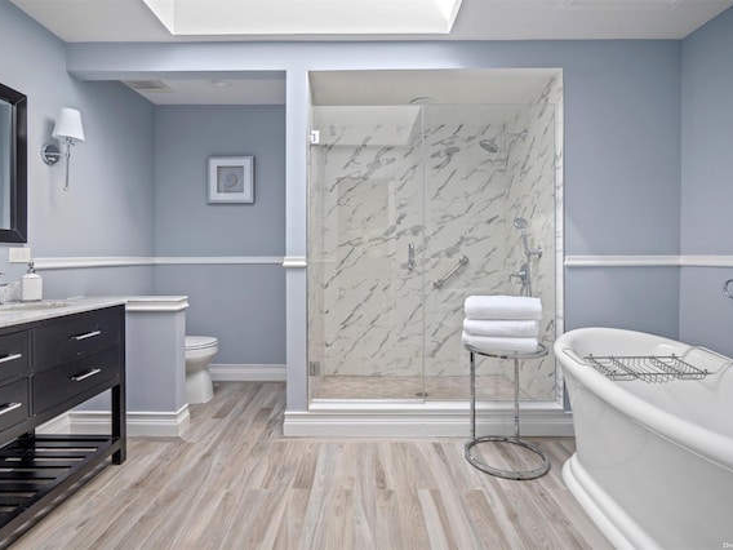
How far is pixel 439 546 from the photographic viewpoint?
1.70 meters

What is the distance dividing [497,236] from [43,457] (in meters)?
2.78

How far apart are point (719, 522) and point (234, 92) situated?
3734mm

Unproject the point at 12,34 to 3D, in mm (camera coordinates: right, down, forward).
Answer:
(-1781, -1209, 2286)

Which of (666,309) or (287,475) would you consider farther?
(666,309)

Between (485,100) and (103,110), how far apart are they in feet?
8.65

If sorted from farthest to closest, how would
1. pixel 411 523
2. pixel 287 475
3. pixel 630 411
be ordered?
pixel 287 475 → pixel 411 523 → pixel 630 411

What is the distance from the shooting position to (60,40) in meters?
2.65

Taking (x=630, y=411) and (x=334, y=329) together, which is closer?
(x=630, y=411)

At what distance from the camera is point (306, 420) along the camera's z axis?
9.04 feet

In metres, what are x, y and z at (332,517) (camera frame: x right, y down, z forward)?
(-0.14, 0.99, 1.89)

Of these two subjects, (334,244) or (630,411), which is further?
(334,244)

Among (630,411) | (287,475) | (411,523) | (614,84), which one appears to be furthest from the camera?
(614,84)

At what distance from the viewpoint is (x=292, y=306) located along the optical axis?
278cm

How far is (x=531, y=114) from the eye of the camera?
9.84ft

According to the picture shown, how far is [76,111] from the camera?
8.34 ft

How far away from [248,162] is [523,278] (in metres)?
2.41

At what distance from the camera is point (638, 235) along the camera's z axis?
2781 millimetres

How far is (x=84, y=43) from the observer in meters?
2.71

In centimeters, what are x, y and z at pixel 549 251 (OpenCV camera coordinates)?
(113, -15, 289)

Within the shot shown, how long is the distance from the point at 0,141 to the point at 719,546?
319 centimetres

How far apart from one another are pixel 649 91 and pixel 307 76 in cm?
201

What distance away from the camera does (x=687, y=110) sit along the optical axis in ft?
8.89
